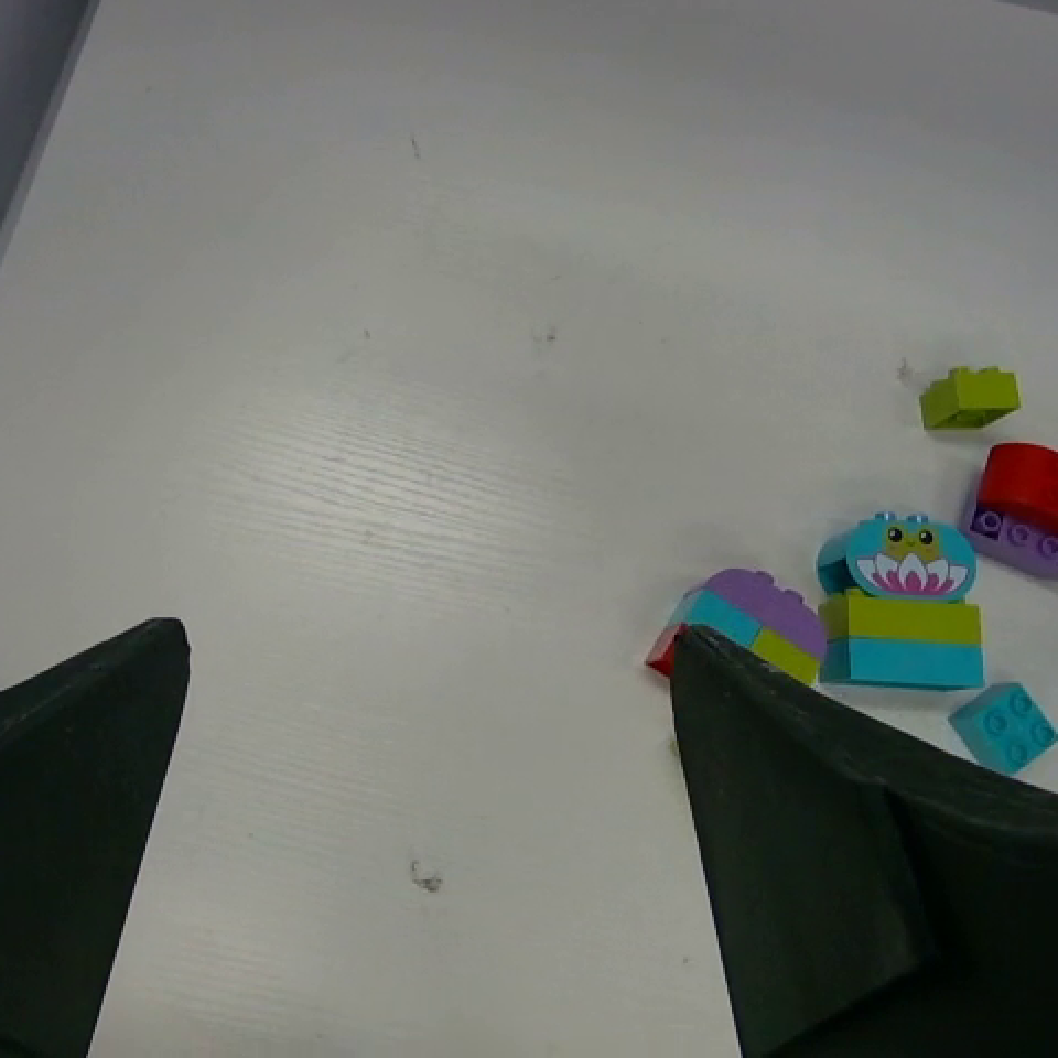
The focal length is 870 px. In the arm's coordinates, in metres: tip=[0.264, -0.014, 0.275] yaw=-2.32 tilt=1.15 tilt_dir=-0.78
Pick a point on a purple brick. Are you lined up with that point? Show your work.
Purple brick: at (999, 538)
Going straight down, the gripper lands at: (400, 725)
Error right in the image ≈ 0.287 m
Error up in the image ≈ 0.089 m
Image right, in the arm's axes = (cos(yaw), sin(yaw)) = (cos(-2.32), sin(-2.32)) = (-0.681, -0.732)
Image up, in the arm's axes = (-sin(yaw), cos(yaw)) = (0.732, -0.681)
Move = error right · image right + error up · image up = 0.287 · (-0.681, -0.732) + 0.089 · (0.732, -0.681) = (-0.130, -0.271) m
Goal = tip + move = (0.264, -0.014) + (-0.130, -0.271) = (0.134, -0.285) m
Distance to move = √((-0.130)² + (-0.271)²) = 0.301 m
Lined up (within 0.02 m)? 0.301 ≥ 0.02, so no
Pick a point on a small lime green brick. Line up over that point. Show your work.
Small lime green brick: at (970, 397)
Going straight down, the gripper lands at: (400, 725)
Error right in the image ≈ 0.272 m
Error up in the image ≈ 0.156 m
Image right, in the arm's axes = (cos(yaw), sin(yaw)) = (cos(-2.32), sin(-2.32)) = (-0.681, -0.732)
Image up, in the arm's axes = (-sin(yaw), cos(yaw)) = (0.732, -0.681)
Move = error right · image right + error up · image up = 0.272 · (-0.681, -0.732) + 0.156 · (0.732, -0.681) = (-0.071, -0.305) m
Goal = tip + move = (0.264, -0.014) + (-0.071, -0.305) = (0.193, -0.319) m
Distance to move = √((-0.071)² + (-0.305)²) = 0.313 m
Lined up already (within 0.02 m)? 0.313 ≥ 0.02, so no
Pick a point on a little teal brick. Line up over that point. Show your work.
Little teal brick: at (1003, 728)
Going straight down, the gripper lands at: (400, 725)
Error right in the image ≈ 0.275 m
Error up in the image ≈ -0.001 m
Image right, in the arm's axes = (cos(yaw), sin(yaw)) = (cos(-2.32), sin(-2.32)) = (-0.681, -0.732)
Image up, in the arm's axes = (-sin(yaw), cos(yaw)) = (0.732, -0.681)
Move = error right · image right + error up · image up = 0.275 · (-0.681, -0.732) + (-0.001) · (0.732, -0.681) = (-0.188, -0.201) m
Goal = tip + move = (0.264, -0.014) + (-0.188, -0.201) = (0.076, -0.215) m
Distance to move = √((-0.188)² + (-0.201)²) = 0.275 m
Lined up already (within 0.02 m)? 0.275 ≥ 0.02, so no
